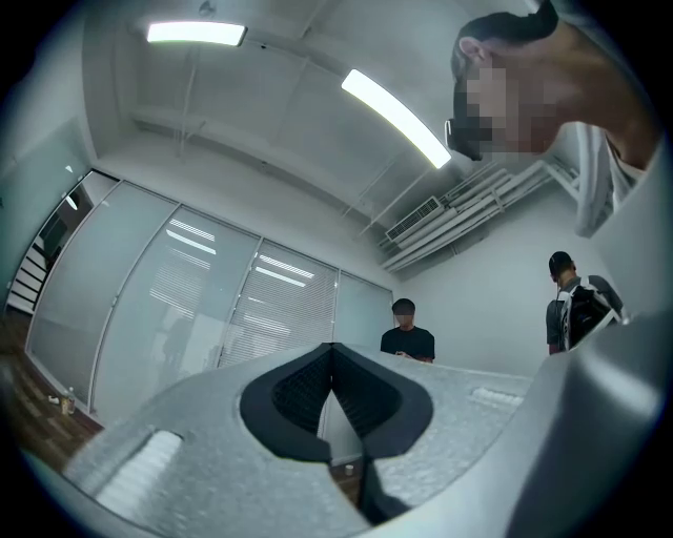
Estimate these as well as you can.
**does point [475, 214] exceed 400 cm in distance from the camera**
No

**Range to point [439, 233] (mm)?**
2017 mm

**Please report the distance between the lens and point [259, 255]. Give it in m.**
1.675 m

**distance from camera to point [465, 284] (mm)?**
1930 mm

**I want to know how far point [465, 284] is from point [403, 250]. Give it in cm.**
108.5 cm

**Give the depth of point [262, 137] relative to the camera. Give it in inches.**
67.3 in

